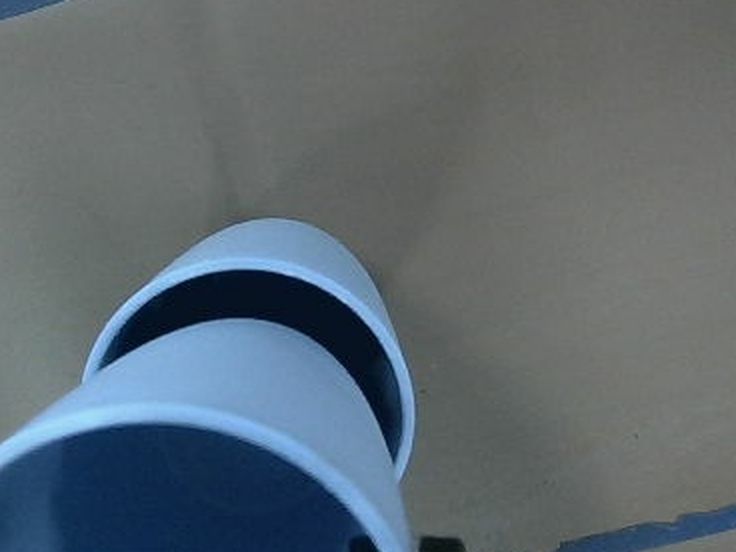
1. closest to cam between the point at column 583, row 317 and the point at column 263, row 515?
point at column 263, row 515
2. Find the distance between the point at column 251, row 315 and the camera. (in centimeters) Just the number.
30.2
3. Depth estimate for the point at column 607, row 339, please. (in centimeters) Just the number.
31.9
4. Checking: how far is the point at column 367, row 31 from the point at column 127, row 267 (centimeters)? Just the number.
11.4
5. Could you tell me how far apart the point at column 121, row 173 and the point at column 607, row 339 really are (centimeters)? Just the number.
17.5
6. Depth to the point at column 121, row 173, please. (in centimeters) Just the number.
31.0
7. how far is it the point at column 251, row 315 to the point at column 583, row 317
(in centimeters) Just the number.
11.3
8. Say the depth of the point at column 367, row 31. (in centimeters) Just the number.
30.1
